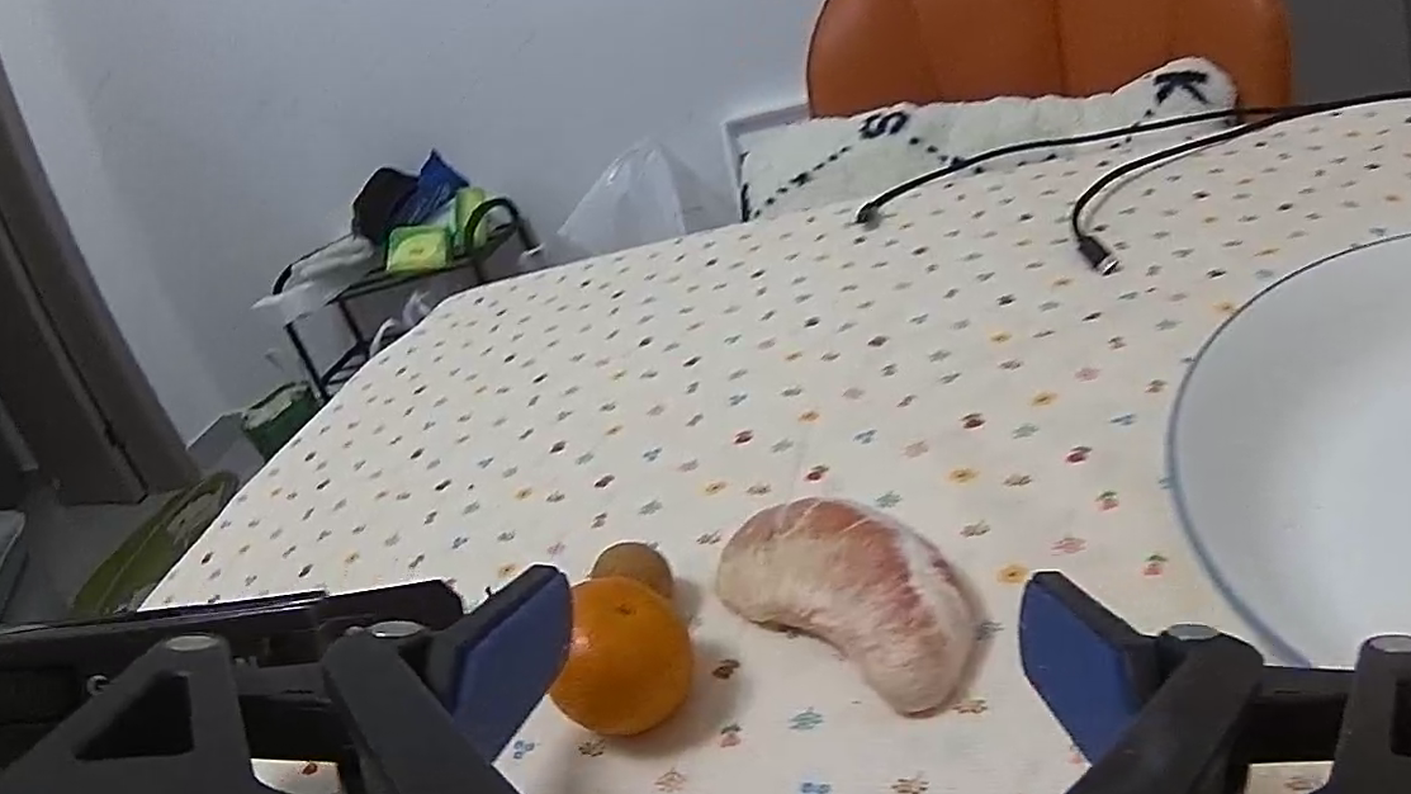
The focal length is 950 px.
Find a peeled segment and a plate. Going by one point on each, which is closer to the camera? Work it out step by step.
Peeled segment: pixel (832, 570), depth ≈ 25.0 cm
Plate: pixel (1368, 472), depth ≈ 22.7 cm
Depths: 22.7 < 25.0
Answer: plate
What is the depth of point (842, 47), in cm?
89.8
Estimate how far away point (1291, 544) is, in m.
0.212
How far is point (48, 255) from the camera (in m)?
2.069
